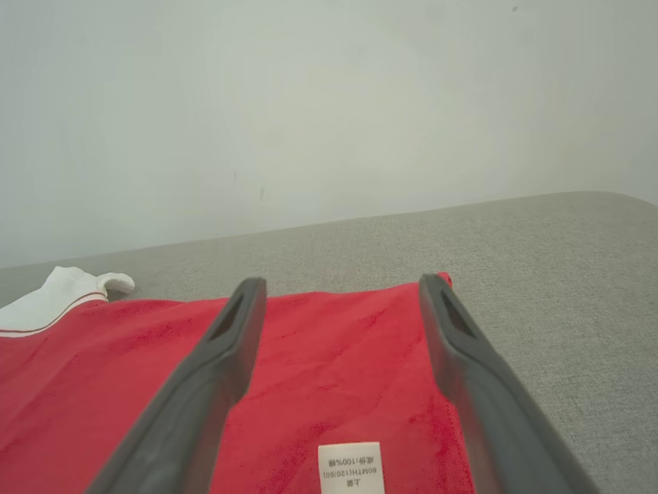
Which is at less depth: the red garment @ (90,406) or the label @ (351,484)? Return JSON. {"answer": "label"}
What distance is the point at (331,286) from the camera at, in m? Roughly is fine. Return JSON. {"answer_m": 0.31}
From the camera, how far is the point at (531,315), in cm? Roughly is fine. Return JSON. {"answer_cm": 25}
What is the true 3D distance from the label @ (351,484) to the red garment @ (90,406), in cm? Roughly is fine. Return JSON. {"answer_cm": 18}
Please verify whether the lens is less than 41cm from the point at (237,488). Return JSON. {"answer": true}
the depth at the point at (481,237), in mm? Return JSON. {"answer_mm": 357}
